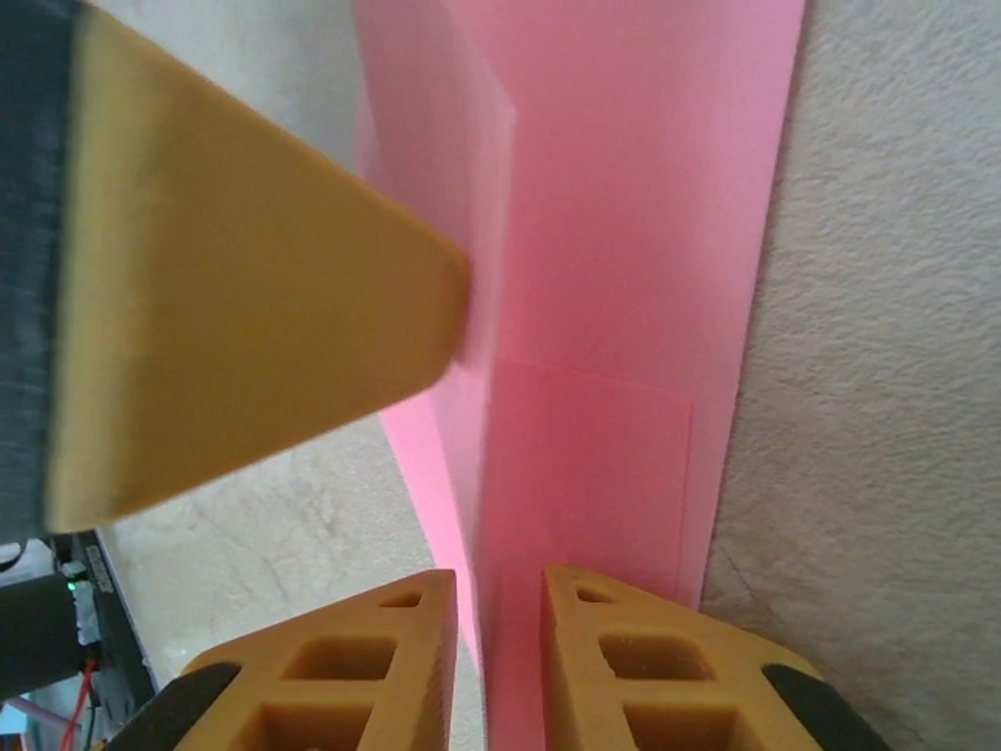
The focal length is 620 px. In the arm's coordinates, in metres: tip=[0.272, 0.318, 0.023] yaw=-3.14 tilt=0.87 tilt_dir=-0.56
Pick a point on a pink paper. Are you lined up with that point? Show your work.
Pink paper: pixel (588, 141)
Spot straight below the gripper: (548, 575)
Gap right in the image ≈ 0.008 m
Gap up in the image ≈ 0.069 m
Image right, in the arm's axes = (cos(yaw), sin(yaw)) = (cos(-3.14), sin(-3.14)) = (-1.000, -0.002)
Image up, in the arm's axes = (-sin(yaw), cos(yaw)) = (0.002, -1.000)
Move = gap right × image right + gap up × image up = 0.008 × (-1.000, -0.002) + 0.069 × (0.002, -1.000) = (-0.008, -0.069) m
Target = tip + move = (0.272, 0.318) + (-0.008, -0.069) = (0.264, 0.249) m
Length of the move = √((-0.008)² + (-0.069)²) = 0.069 m
Lined up (within 0.02 m)? 0.069 ≥ 0.02, so no
